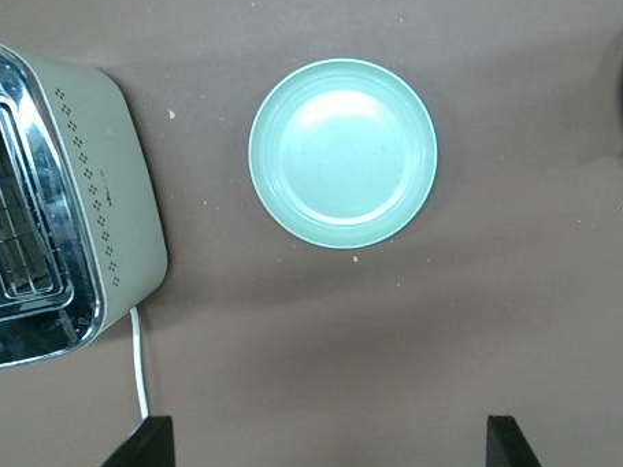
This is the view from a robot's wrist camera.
* **pixel [510, 133] distance to camera:** 565 millimeters.
* **distance between pixel [93, 92] and pixel [510, 133]:** 421 millimeters.
* **pixel [185, 243] distance to camera:** 610 millimeters.
* **closest between pixel [208, 392] and pixel [93, 92]:** Pixel [93, 92].
* **3D distance between pixel [186, 399] and pixel [208, 392]:** 28 millimeters.
* **depth of pixel [547, 308]:** 599 millimeters.
* **pixel [431, 29] depth:** 551 millimeters.
* **distance from camera to pixel [186, 399]:** 645 millimeters.
